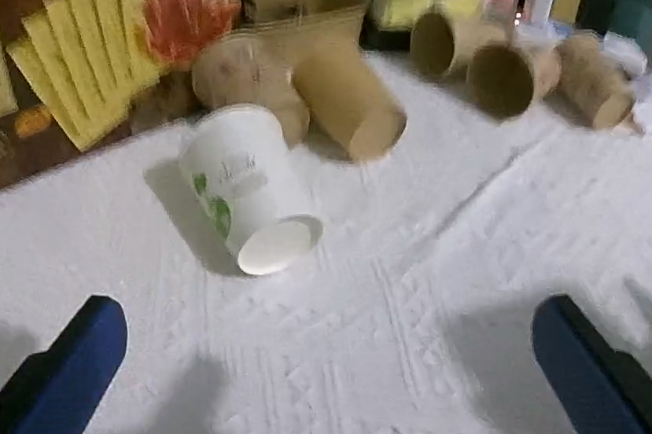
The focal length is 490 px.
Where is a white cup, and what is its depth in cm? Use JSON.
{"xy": [234, 160], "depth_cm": 28.0}
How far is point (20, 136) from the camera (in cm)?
31.2
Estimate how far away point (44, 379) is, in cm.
7.3
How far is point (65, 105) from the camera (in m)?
0.328
